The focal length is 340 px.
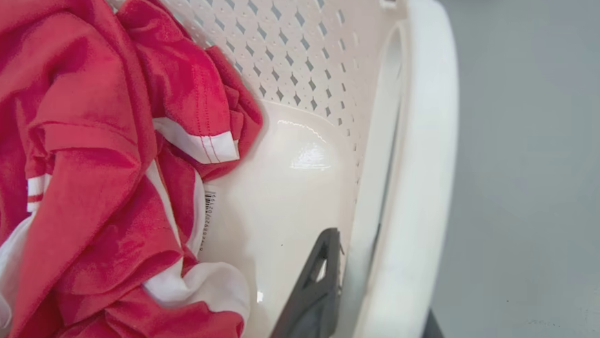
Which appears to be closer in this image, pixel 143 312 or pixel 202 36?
pixel 143 312

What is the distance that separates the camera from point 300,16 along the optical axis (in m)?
0.173

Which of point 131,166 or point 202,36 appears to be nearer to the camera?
point 131,166

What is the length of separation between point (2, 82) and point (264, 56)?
118mm

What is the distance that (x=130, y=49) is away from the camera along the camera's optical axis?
173mm

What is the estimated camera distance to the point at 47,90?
165 mm

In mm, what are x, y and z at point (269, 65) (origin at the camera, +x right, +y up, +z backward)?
(-16, 58, -203)

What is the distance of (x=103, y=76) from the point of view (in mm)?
161

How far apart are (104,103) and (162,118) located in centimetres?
3.8

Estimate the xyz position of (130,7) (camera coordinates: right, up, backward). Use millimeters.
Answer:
(-80, 76, -182)

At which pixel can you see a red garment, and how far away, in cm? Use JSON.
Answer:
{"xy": [83, 171], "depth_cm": 15.2}

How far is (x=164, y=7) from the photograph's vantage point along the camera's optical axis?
190 millimetres

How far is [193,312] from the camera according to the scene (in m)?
0.154

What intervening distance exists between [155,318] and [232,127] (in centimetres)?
10.6

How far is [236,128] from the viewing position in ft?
0.673

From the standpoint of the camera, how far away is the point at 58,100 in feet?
0.516

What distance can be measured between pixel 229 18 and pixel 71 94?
0.082 meters
